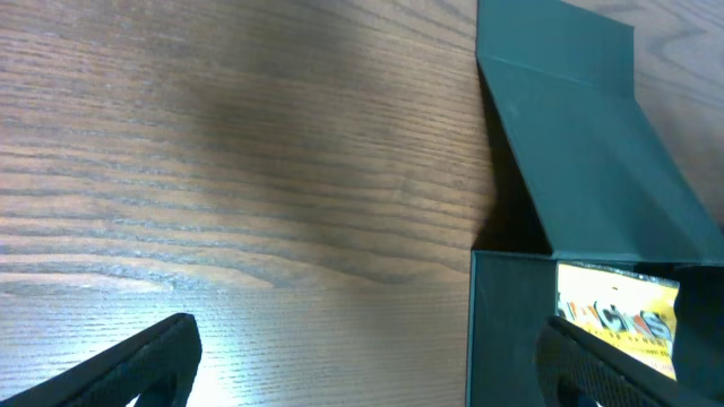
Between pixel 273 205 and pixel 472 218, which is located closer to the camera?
pixel 273 205

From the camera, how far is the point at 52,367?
0.648 feet

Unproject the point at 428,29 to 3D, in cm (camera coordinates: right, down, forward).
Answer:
(5.0, -14.1, 29.5)

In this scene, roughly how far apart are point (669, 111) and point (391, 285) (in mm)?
383

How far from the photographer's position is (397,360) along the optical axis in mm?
272

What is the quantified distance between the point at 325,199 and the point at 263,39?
0.12 meters

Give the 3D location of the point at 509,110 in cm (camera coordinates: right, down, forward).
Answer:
(11.3, -7.4, 28.8)

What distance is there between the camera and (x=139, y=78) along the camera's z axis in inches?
8.64

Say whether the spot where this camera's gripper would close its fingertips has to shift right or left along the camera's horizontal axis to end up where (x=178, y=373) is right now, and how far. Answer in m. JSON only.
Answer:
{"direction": "left", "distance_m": 0.043}

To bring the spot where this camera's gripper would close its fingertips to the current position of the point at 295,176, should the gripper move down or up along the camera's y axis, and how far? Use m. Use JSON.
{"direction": "up", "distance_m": 0.052}

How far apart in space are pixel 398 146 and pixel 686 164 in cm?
36.2

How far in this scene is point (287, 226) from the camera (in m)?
0.25

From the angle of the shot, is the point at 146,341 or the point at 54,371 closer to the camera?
the point at 146,341

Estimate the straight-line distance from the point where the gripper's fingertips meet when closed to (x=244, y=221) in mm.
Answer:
163

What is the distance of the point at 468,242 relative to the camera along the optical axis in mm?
299

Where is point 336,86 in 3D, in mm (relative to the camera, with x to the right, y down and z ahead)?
(-21, -85, 265)

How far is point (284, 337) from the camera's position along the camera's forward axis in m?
0.24

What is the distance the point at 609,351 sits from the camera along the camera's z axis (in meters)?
0.07

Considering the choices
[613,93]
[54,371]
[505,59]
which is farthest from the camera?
[613,93]

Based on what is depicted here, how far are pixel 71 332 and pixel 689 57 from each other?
24.92 inches

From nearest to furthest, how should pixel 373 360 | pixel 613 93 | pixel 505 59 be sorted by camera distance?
pixel 373 360 → pixel 505 59 → pixel 613 93

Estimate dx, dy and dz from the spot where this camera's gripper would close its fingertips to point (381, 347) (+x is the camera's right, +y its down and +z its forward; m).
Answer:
(0.013, 0.071, 0.172)

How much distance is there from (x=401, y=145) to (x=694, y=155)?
37.6cm

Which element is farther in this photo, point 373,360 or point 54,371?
point 373,360

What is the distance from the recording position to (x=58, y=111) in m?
0.20

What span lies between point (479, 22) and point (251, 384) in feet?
1.09

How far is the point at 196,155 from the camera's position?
22.9 centimetres
